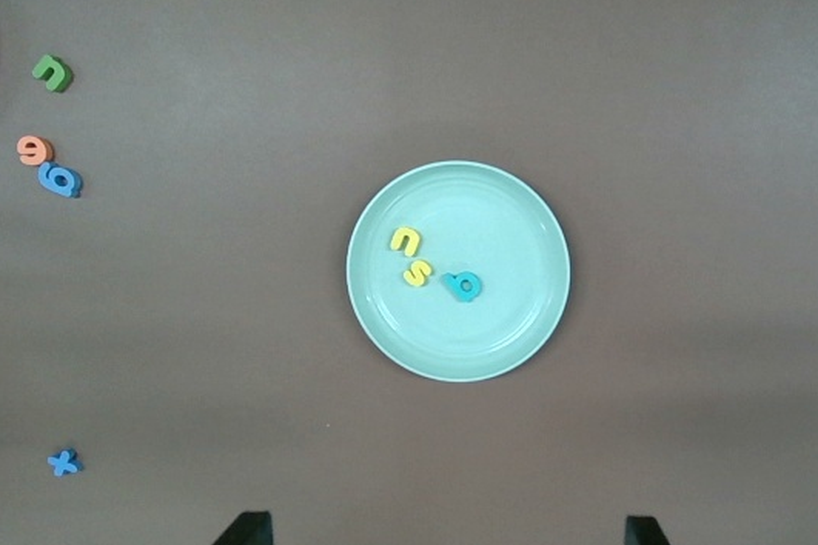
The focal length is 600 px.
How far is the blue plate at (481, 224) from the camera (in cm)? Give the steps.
Real span ≈ 19.8 cm
Edges: (347, 271), (569, 271)
Span in pixels = 569 - 347 = 222 px
Depth = focal length · real span / span in pixels = 600 · 19.8 / 222 = 53.5 cm
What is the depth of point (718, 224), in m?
0.543
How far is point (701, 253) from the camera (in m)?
0.549
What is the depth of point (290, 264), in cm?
55.6
